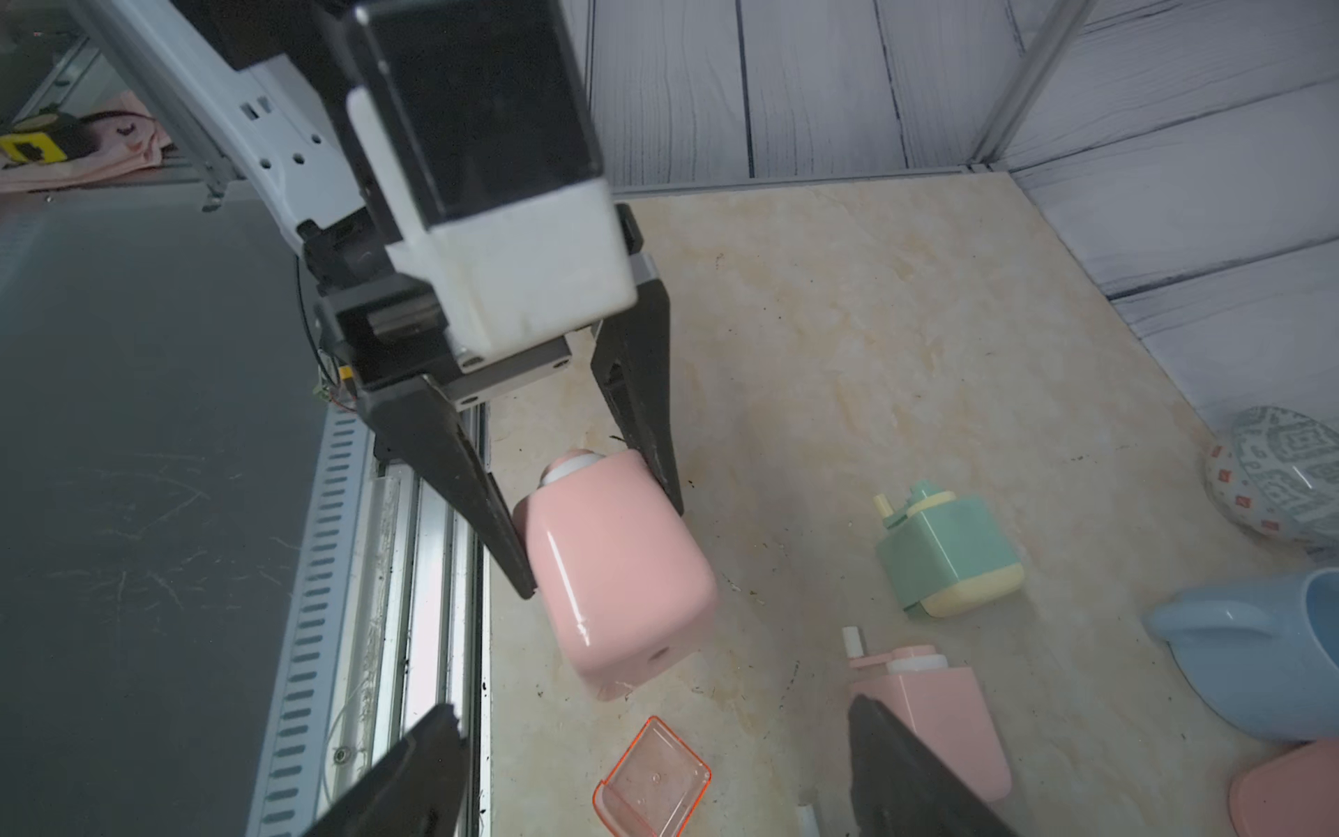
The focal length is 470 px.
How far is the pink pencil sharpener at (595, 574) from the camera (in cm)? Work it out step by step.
Real size: about 4.9 cm
Opposite edges: (545, 605), (682, 521)
Size in the image = sqrt((682 - 545)^2 + (605 - 521)^2) = 161 px
Depth = focal length * real size / size in the image = 470 * 4.9 / 161 = 14.3 cm
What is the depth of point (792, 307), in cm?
50.3
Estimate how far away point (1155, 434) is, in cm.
45.4
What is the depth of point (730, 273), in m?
0.52
